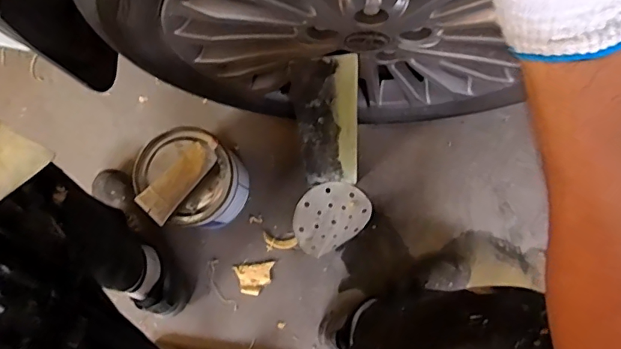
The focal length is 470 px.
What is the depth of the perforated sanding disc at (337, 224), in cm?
82.8
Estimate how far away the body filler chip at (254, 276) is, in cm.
83.5
